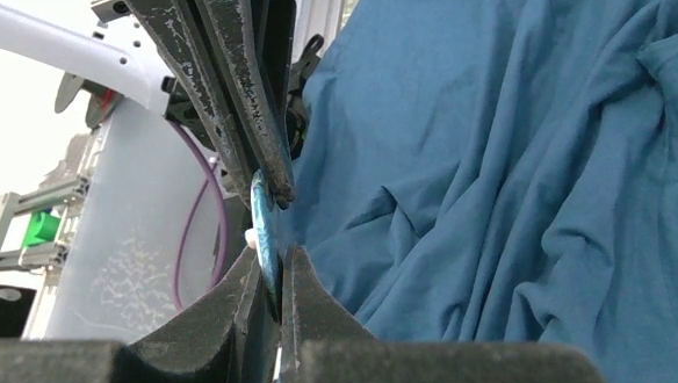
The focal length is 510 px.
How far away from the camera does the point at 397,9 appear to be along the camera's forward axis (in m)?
0.499

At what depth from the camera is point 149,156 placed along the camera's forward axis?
711 mm

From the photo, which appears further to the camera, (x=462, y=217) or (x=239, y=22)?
(x=462, y=217)

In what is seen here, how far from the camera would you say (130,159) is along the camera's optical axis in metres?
0.748

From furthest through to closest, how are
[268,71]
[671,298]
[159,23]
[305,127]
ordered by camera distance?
[305,127]
[671,298]
[268,71]
[159,23]

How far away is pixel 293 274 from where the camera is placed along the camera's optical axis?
11.3 cm

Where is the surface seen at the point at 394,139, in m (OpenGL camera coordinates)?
(0.046, 0.044, -0.437)

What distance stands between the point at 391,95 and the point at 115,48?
238mm

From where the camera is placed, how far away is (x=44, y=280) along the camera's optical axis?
2.569ft

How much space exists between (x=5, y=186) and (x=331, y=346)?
1.412 metres

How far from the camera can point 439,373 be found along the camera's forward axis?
0.032m

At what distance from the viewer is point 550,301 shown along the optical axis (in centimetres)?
24.0

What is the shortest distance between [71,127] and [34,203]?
0.632 feet

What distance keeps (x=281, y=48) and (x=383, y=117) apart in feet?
0.969

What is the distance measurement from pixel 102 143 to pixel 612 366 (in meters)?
0.810

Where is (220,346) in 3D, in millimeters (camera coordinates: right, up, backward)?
(-17, -22, -72)

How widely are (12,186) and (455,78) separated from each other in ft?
3.748

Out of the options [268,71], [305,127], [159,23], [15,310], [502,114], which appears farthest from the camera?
[15,310]

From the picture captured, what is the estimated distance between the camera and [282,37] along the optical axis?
0.552 ft

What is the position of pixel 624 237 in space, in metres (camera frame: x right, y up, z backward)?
(0.158, -0.026, -0.293)

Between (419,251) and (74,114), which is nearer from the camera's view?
(419,251)

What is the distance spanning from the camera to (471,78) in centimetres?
41.1

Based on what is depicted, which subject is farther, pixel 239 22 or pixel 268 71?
pixel 268 71
